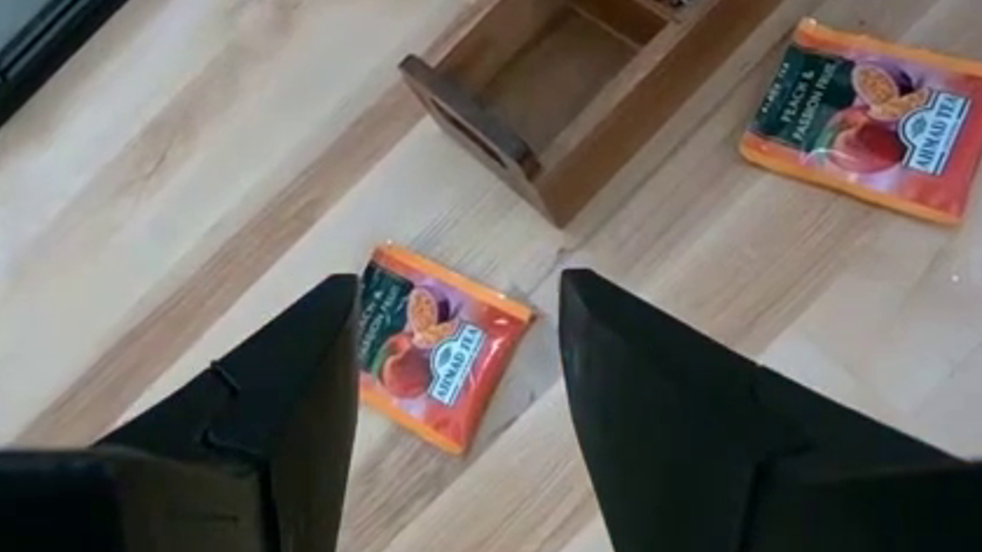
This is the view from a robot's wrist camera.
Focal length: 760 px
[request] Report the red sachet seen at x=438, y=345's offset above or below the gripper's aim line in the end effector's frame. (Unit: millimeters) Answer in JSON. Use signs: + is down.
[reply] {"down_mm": 114}
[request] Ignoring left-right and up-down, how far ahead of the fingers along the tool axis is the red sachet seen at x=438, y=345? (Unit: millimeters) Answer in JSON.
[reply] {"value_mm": 170}
